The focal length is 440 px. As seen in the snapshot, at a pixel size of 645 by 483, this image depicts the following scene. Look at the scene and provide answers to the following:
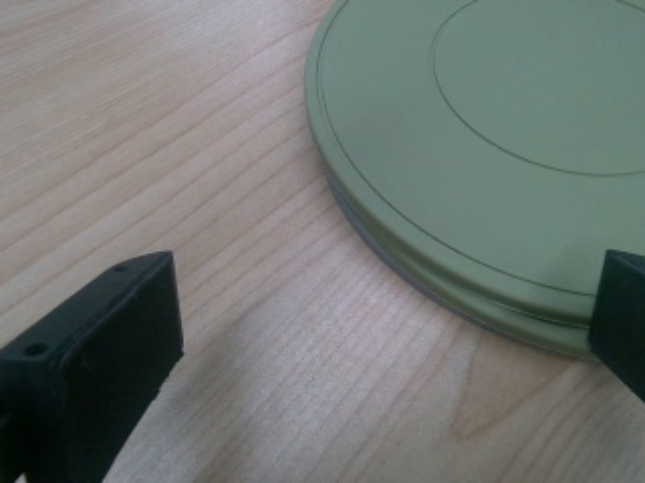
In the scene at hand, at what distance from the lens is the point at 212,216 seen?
0.130 metres

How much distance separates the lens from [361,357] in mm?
108

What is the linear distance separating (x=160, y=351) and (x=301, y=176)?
0.072 meters

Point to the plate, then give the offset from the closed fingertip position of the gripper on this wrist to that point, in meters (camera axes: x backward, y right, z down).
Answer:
[537,141], offset (0.003, 0.042, -0.033)

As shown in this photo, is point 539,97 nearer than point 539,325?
No

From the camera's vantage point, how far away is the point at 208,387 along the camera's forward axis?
0.106 meters

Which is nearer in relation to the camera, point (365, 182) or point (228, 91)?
point (365, 182)

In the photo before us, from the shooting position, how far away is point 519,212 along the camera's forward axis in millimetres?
100

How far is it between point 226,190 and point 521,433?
0.102 meters

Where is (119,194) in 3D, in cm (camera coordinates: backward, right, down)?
(-13.6, -6.2, -1.4)

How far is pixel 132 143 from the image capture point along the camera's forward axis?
145 mm

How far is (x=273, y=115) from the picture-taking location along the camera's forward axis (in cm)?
14.8

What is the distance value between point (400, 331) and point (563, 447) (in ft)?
0.145

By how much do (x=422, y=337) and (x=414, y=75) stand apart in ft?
0.243

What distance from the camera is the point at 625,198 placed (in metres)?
0.100

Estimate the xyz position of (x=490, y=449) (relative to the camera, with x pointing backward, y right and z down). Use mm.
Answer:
(-96, 38, 47)

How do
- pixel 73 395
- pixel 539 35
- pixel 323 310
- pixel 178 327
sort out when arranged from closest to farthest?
pixel 73 395 < pixel 178 327 < pixel 323 310 < pixel 539 35

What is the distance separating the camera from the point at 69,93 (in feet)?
0.520
